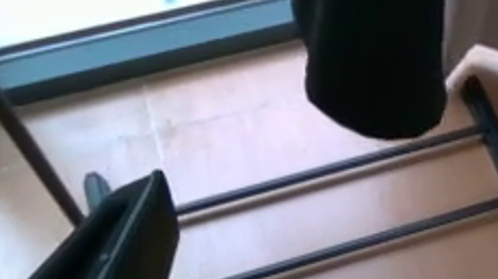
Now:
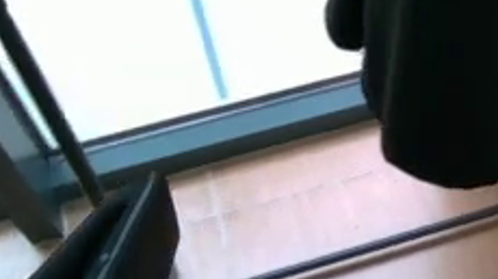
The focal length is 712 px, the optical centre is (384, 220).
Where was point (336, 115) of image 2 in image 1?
[284, 28]
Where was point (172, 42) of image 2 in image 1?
out of view
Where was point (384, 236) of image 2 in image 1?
[330, 162]
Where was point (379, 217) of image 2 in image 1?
[327, 140]
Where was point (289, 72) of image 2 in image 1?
out of view
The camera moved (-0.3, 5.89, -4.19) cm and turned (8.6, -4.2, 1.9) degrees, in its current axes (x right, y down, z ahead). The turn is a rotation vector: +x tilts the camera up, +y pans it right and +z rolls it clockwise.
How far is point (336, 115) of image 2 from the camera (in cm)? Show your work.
Match in image 1: (284, 28)
Lens distortion: small
With the camera's turn undone = (284, 28) rotated by (-8.6, 4.2, -1.9) degrees = (335, 142)
Parallax in y = 142 − 115 = 27 px
Pixels from centre = 142 − 220 = -78 px
Depth = (focal length × move down − pixels from centre × move ahead) ÷ parallax = (712 × 5.89 − (-78) × (-4.19)) ÷ 27 = (4193.68 − 326.82) ÷ 27 = 3866.86 ÷ 27 = 143.2 cm
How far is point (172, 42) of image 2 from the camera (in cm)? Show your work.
Match in image 1: out of view, so can't triangulate
Depth ≈ 137.0 cm
